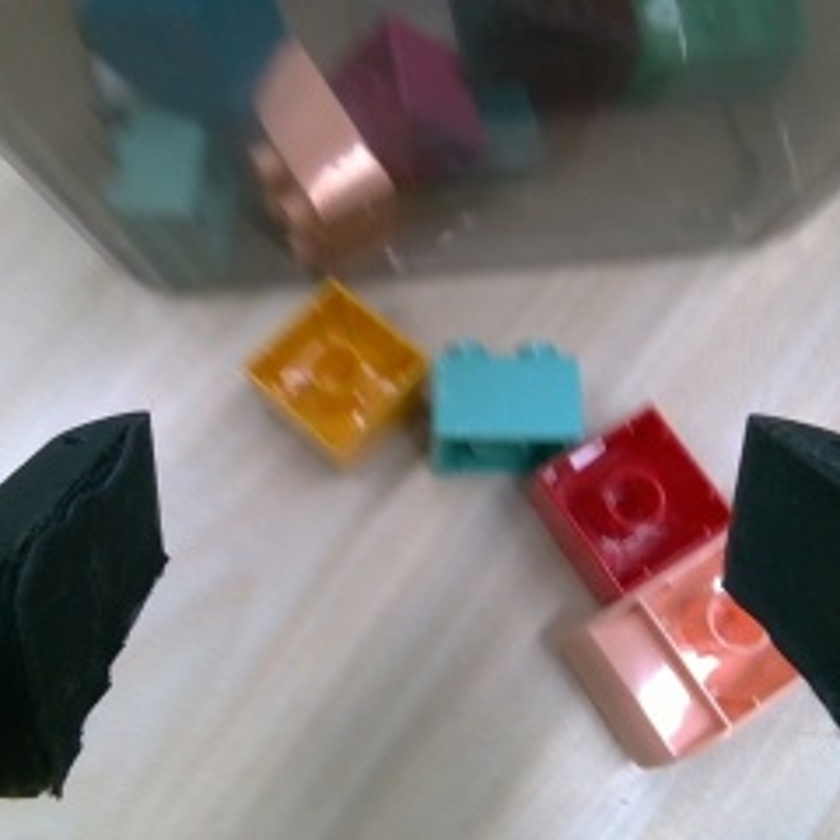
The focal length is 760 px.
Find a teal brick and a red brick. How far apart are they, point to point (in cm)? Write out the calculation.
Teal brick: at (509, 407), depth ≈ 16.3 cm
Red brick: at (631, 509), depth ≈ 17.1 cm
Difference in the image plane ≈ 3.7 cm
Depth difference = 17.1 - 16.3 = 0.8 cm
Distance = √(difference in the image plane² + depth difference²) = √(3.7² + 0.8²) = 3.8 cm
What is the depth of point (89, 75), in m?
0.123
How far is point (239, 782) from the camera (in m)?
0.171
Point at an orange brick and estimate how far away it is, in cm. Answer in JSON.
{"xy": [337, 369], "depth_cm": 18.4}
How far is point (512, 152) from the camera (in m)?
0.150
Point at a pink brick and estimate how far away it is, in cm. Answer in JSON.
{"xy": [670, 659], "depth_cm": 15.7}
